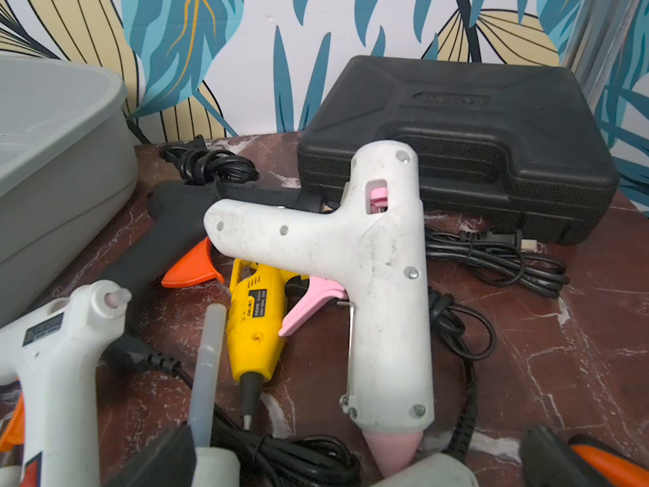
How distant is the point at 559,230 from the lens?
0.797 feet

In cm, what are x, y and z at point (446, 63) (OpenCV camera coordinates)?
(12.8, -17.3, 34.9)

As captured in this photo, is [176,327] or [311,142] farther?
[311,142]

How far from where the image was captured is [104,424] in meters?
0.212

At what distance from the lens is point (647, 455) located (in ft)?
0.536

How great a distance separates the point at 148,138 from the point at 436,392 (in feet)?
1.426

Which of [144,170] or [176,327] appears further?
[144,170]

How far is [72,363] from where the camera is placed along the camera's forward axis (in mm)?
183

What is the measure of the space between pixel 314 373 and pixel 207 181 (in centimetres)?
18.1

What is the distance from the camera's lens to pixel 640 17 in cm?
32.3

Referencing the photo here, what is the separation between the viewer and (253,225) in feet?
0.751

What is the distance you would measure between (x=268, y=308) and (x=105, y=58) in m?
0.350

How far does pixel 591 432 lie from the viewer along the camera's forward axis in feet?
0.569

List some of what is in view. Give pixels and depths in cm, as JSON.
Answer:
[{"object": "pink nozzle", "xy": [395, 450], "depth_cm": 16.5}]

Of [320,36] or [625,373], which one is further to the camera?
[320,36]

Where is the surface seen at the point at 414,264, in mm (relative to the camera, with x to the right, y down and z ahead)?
(47, 10, 176)

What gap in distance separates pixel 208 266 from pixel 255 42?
0.254m

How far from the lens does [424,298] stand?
0.576 ft
